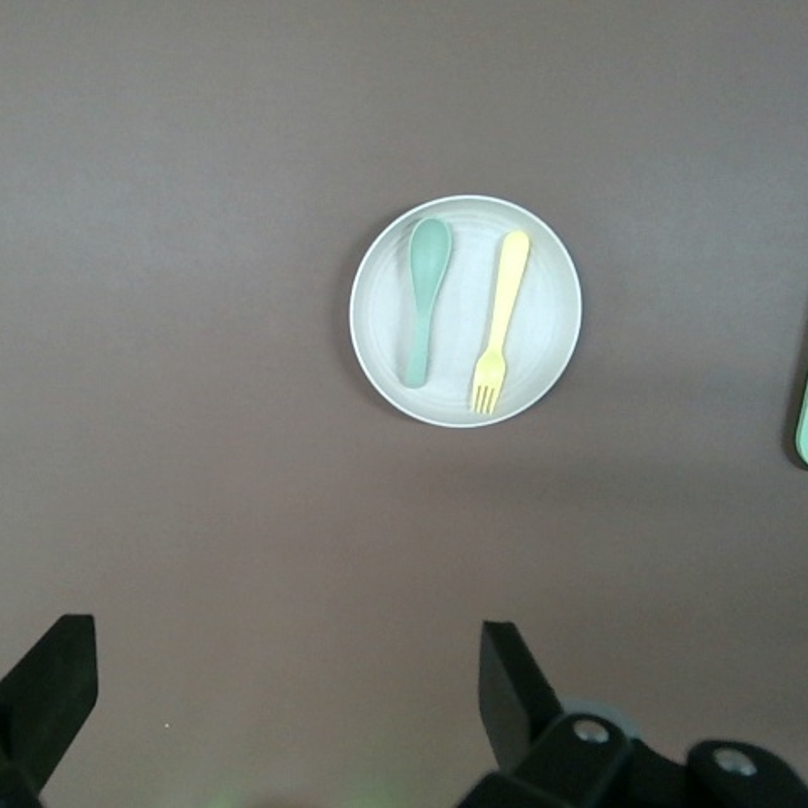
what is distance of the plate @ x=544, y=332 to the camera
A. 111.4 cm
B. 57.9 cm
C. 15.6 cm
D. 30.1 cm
B
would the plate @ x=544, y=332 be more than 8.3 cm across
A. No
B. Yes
B
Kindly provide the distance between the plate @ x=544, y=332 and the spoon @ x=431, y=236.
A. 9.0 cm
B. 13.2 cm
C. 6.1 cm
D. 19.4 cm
B
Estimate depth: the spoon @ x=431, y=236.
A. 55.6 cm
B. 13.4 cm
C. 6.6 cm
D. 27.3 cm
A
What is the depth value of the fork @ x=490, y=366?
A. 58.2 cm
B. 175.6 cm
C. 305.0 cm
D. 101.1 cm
A
